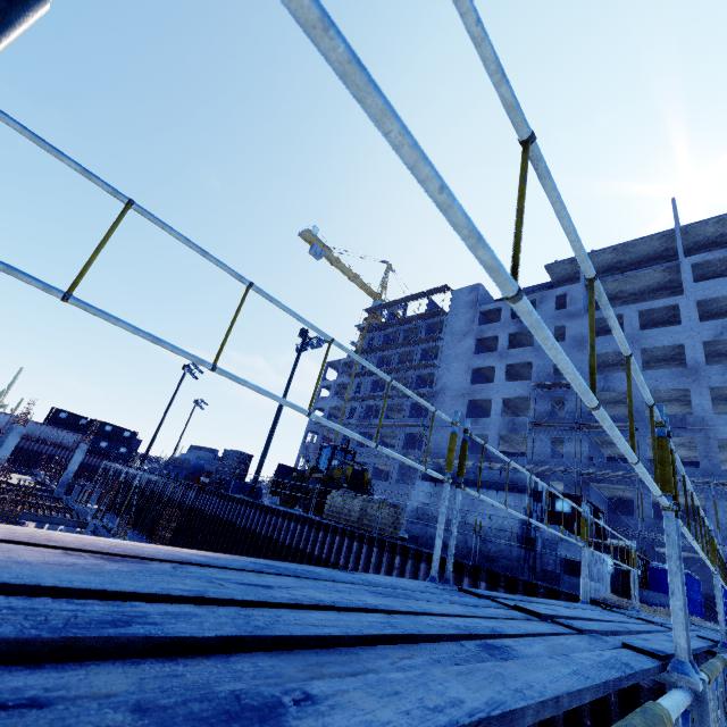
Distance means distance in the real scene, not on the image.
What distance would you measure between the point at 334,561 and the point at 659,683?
31.6 ft

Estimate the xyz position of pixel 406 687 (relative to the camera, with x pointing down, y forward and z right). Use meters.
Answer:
(0.59, 0.66, 0.08)

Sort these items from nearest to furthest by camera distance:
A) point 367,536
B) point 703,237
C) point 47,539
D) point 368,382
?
point 47,539, point 367,536, point 703,237, point 368,382

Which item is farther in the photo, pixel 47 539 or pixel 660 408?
pixel 660 408

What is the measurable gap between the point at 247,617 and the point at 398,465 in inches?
1759

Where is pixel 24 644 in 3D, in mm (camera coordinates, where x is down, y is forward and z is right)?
(387, 500, -466)

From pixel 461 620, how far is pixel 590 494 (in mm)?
34917

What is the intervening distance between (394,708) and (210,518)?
2375 cm

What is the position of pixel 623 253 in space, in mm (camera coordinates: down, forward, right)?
(-11610, 38500, 27491)

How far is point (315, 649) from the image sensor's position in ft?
2.66

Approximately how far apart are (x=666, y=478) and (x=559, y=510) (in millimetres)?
25508

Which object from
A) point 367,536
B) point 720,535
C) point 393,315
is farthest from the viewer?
point 393,315

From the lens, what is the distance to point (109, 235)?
1.51 metres

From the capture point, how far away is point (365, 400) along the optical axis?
52562mm

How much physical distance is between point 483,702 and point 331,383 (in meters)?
60.1

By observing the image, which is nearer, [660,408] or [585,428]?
[660,408]

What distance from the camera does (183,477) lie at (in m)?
27.1

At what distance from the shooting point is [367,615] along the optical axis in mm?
1152

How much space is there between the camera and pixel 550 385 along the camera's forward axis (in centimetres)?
3484

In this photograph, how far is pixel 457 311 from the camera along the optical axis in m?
48.6

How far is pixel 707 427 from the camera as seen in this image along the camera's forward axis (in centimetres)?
2661

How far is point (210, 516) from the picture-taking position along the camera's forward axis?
21281mm
